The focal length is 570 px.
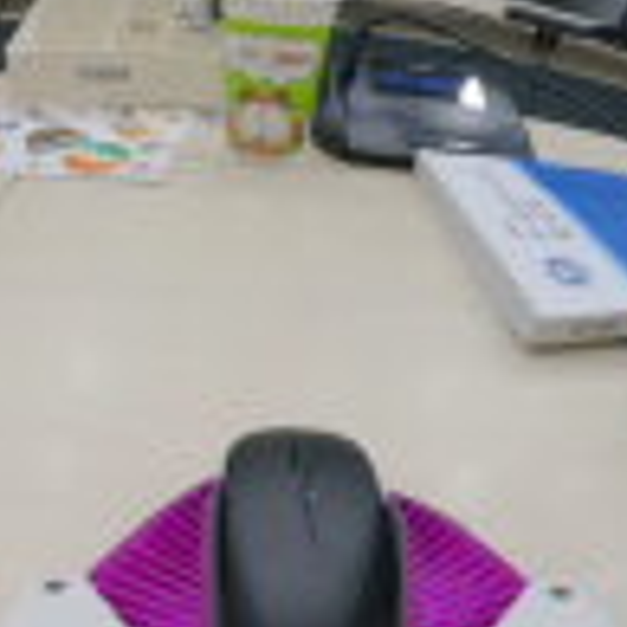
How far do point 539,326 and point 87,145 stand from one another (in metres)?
0.361

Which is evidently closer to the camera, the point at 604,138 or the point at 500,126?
the point at 500,126

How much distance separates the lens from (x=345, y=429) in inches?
9.45

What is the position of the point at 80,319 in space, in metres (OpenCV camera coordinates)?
(-0.116, 0.004, 0.268)

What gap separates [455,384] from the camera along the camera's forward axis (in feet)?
0.885

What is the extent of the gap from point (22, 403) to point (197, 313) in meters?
0.101

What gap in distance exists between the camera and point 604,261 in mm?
332

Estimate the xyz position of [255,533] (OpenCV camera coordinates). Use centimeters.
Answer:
(-1.6, 6.2, 15.0)

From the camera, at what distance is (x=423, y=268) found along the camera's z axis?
0.345m

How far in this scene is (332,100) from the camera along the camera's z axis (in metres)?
0.467

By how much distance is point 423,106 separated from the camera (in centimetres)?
45.8

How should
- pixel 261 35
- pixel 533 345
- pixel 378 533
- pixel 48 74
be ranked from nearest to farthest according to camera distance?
1. pixel 378 533
2. pixel 533 345
3. pixel 261 35
4. pixel 48 74

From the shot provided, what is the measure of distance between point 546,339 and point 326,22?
0.843 ft

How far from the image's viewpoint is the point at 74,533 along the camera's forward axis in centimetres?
18.2

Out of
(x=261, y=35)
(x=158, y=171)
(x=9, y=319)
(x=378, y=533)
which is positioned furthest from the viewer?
(x=158, y=171)

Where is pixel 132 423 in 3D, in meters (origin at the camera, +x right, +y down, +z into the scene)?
(-0.075, 0.047, 0.226)

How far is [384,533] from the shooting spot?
153mm

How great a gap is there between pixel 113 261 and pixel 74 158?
0.144 m

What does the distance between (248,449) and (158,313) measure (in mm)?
125

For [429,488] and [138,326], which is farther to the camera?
[138,326]

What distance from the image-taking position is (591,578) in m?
0.190

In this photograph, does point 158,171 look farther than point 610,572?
Yes

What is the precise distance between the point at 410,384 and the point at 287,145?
0.229 metres
